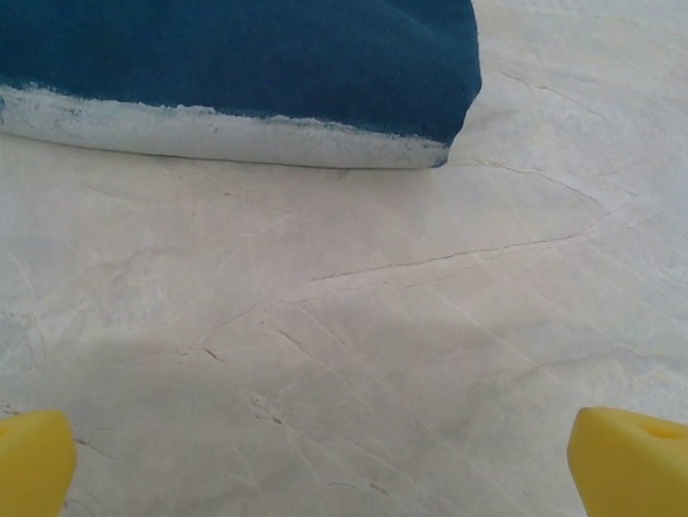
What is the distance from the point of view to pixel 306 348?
0.149 metres

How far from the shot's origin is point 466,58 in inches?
6.57

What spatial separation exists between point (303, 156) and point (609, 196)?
0.398 ft

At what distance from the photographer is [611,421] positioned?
8.4cm

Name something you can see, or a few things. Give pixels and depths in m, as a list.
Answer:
- cloth [211, 34]: 0.162 m

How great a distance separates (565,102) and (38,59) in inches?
8.56

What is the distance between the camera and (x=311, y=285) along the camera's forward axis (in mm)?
162

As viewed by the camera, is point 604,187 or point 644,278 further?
point 604,187

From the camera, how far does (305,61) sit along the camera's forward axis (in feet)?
0.527

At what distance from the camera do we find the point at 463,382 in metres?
0.149

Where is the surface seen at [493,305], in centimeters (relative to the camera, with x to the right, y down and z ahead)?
(4.9, 1.5, 16.5)

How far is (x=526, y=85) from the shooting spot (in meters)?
0.235

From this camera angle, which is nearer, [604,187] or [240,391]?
[240,391]

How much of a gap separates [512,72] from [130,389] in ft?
0.705

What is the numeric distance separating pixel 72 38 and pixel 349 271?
123mm

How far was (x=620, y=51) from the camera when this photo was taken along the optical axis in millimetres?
259

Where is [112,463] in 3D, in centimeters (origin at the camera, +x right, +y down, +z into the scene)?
(-6.0, 5.3, 12.5)

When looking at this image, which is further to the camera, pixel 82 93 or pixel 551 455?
pixel 82 93
